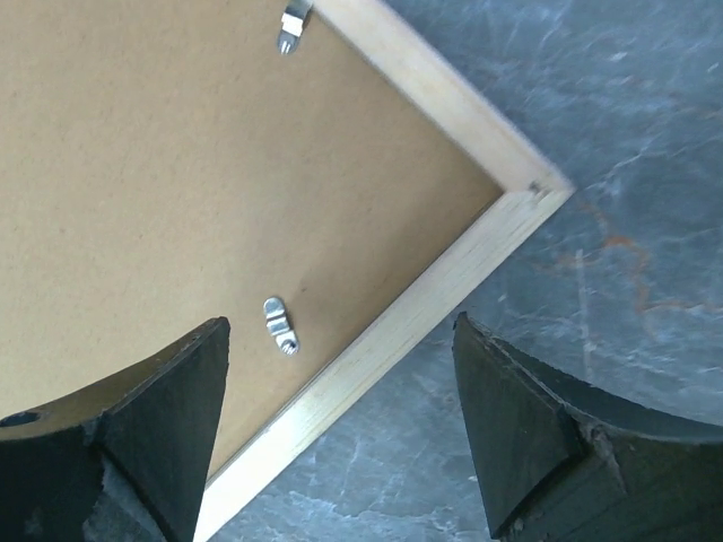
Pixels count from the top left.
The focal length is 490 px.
Tell me whether the small metal clip near column 276, row 315 is left or right of the end effector. left
Give the depth of the small metal clip near column 276, row 315 relative to the camera. [centimetres] Just the number. 18.7
